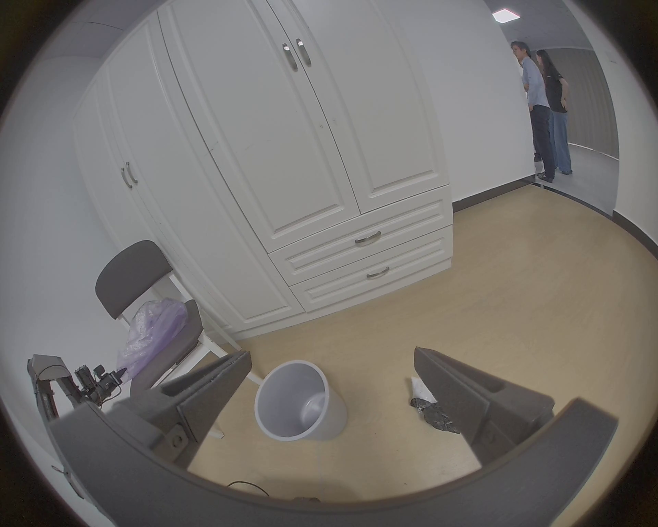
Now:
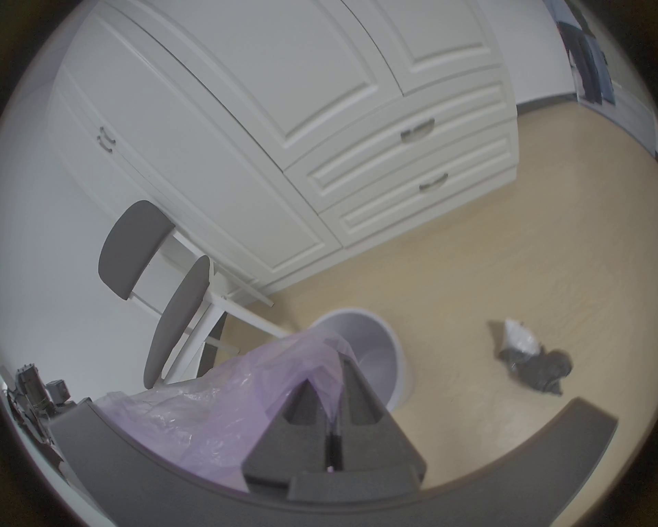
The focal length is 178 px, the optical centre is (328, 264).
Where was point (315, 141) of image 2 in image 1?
[295, 238]
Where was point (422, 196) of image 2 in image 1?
[369, 281]
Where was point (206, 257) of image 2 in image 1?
[193, 302]
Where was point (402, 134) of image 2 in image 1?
[356, 241]
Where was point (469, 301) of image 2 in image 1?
[393, 363]
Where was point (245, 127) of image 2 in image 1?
[247, 217]
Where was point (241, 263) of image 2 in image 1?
[220, 310]
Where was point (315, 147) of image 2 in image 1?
[294, 241]
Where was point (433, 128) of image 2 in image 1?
[380, 237]
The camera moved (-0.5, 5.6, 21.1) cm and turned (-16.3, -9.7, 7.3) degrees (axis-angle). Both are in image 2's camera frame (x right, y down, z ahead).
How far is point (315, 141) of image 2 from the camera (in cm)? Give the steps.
In image 1: (295, 238)
Lens distortion: too large to triangulate
Estimated depth ≈ 42.5 cm
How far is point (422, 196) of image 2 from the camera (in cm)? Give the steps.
In image 1: (369, 281)
Lens distortion: too large to triangulate
Estimated depth ≈ 55.0 cm
